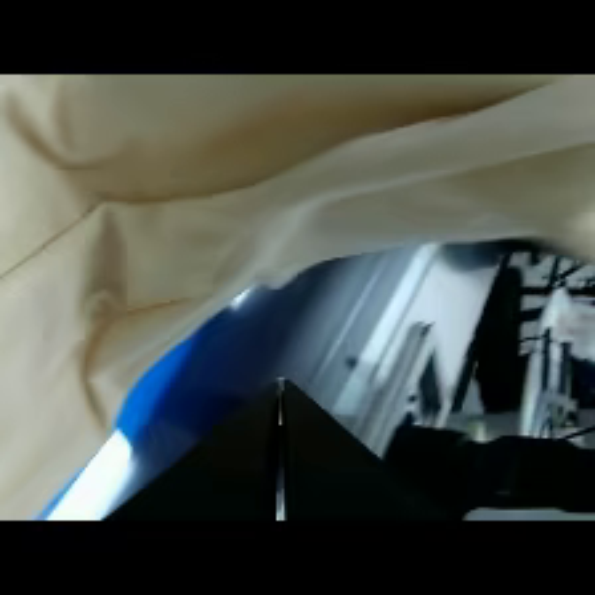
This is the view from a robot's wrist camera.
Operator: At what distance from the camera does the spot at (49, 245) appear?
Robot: Roughly 30.6 centimetres
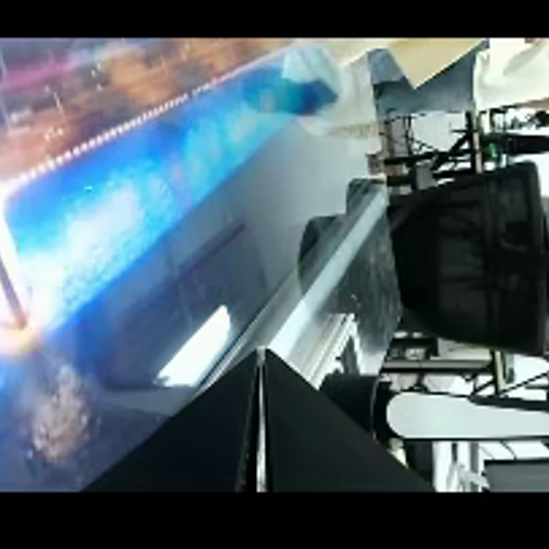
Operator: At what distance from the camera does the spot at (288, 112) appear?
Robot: Roughly 83.8 centimetres
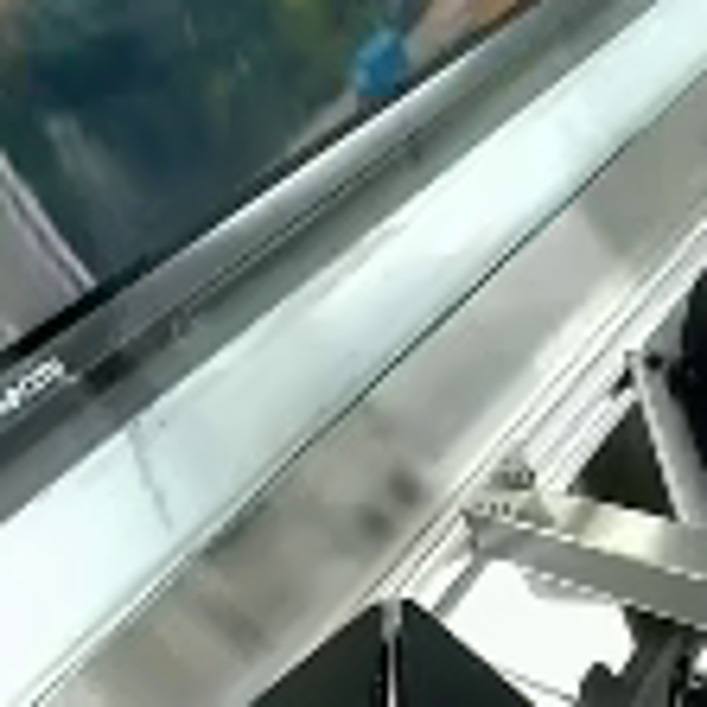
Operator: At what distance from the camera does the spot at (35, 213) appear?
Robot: Roughly 39.8 centimetres
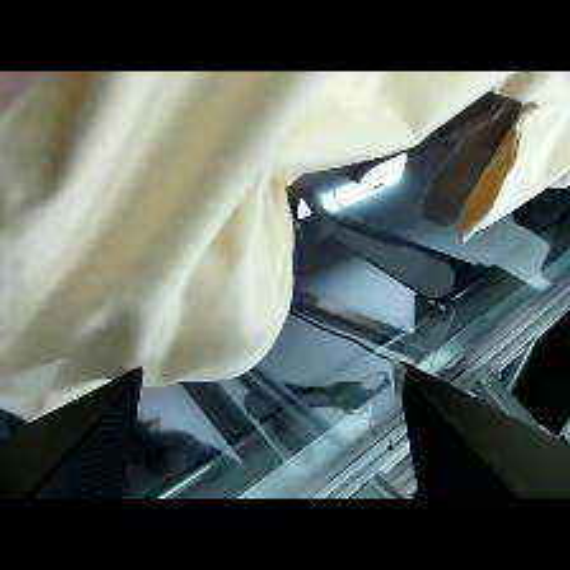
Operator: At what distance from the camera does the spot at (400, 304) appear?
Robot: Roughly 46.0 centimetres
